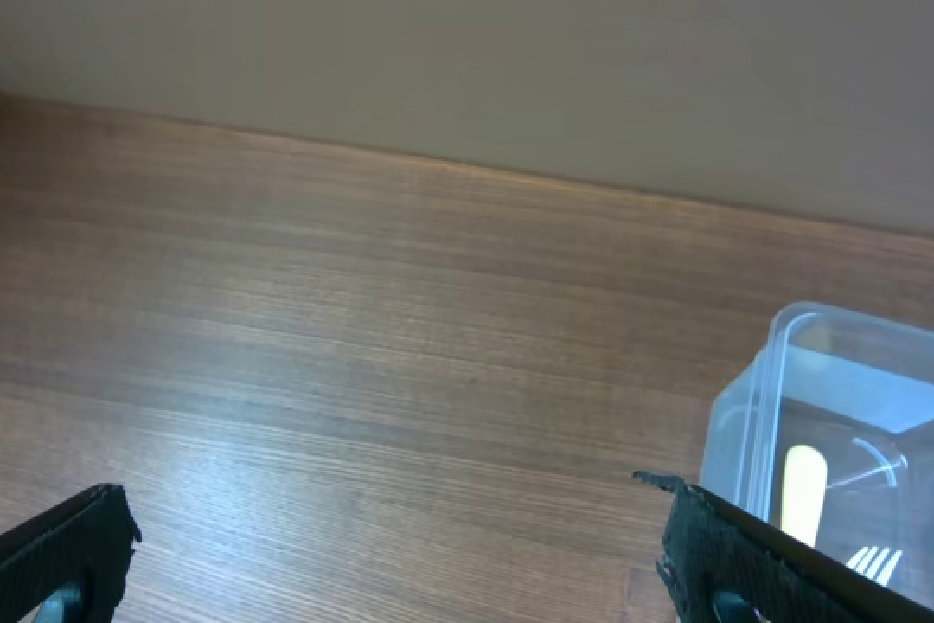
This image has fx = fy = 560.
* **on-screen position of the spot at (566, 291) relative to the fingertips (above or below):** above
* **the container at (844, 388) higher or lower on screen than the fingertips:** higher
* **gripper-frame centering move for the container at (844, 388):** 26 cm to the right, 11 cm down
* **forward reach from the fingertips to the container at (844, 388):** 20 cm
